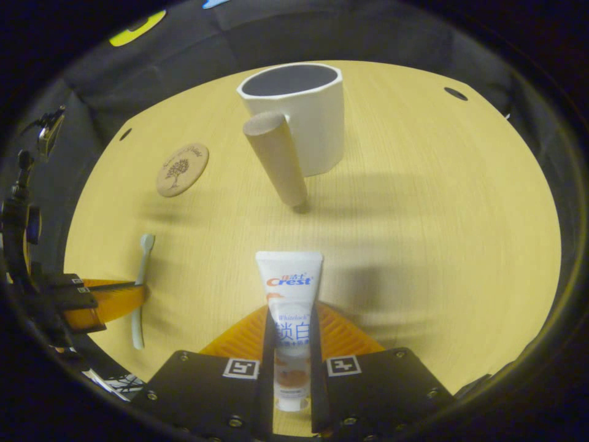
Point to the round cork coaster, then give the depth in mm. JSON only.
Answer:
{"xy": [182, 169], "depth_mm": 227}

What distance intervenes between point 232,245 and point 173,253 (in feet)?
0.254

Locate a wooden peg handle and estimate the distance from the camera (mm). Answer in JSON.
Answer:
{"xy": [278, 161], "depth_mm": 96}

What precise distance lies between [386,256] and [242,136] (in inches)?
8.86

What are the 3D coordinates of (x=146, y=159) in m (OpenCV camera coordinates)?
(-0.271, -0.132, 0.272)

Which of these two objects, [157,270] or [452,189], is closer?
[452,189]

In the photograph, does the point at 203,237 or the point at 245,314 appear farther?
the point at 203,237

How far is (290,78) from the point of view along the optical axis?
5.17 inches

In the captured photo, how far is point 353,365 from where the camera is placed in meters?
0.059

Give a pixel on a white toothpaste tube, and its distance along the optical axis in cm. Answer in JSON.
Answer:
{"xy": [289, 288], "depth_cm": 13.0}

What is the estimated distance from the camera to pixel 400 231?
5.80 inches

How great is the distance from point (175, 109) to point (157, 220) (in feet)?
1.114

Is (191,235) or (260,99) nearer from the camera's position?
(260,99)

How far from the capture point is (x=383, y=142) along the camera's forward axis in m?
0.182

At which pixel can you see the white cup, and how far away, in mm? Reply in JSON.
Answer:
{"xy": [305, 113], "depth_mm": 105}

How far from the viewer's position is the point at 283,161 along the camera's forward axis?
9.7 centimetres

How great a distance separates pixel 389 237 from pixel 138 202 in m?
0.330

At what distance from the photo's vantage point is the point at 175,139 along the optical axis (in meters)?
0.270

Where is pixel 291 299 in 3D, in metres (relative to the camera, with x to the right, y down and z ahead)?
(-0.002, 0.060, 0.124)

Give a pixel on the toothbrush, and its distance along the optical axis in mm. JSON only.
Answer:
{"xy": [143, 258], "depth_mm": 189}

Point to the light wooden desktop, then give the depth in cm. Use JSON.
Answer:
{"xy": [437, 245], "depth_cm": 13.5}

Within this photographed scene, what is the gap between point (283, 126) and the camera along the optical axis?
80 mm

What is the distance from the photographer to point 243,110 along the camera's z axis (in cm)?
25.4
